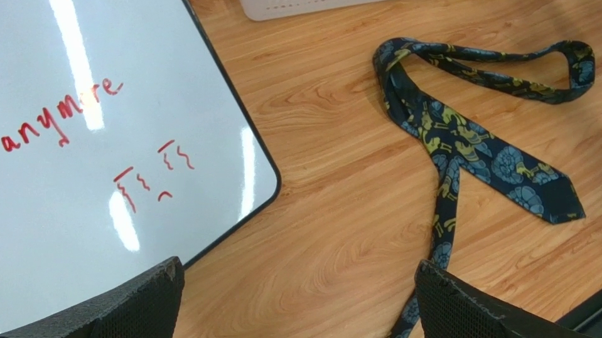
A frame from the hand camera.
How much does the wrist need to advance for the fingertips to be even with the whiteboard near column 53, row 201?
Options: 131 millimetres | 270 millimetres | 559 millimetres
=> 131 millimetres
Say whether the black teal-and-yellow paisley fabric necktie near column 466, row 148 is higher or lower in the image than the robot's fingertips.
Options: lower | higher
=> higher
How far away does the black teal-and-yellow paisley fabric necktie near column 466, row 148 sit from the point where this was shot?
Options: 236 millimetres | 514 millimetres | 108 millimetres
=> 514 millimetres
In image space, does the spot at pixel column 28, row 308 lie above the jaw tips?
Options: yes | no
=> no
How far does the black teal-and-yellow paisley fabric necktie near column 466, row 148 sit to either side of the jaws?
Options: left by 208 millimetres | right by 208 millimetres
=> right by 208 millimetres
